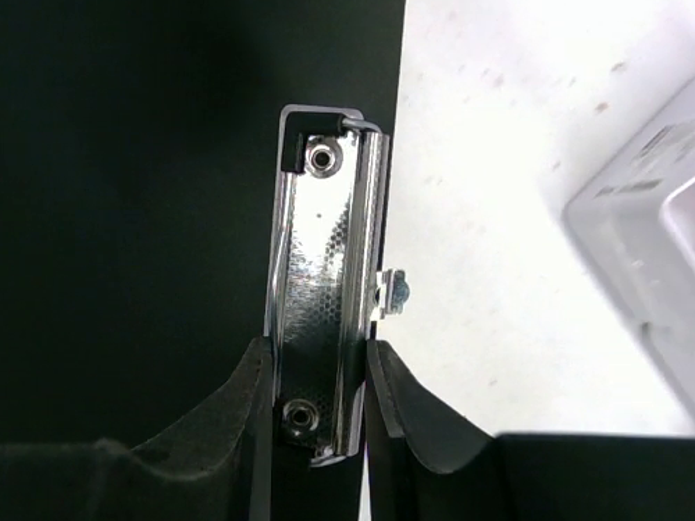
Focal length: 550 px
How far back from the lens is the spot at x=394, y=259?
289 mm.
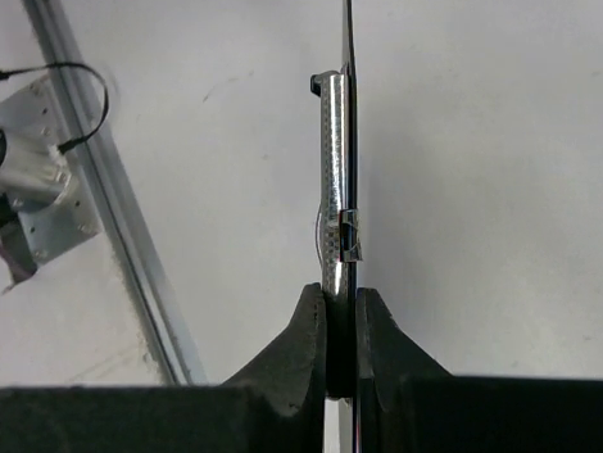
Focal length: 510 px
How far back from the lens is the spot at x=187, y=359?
508 mm.
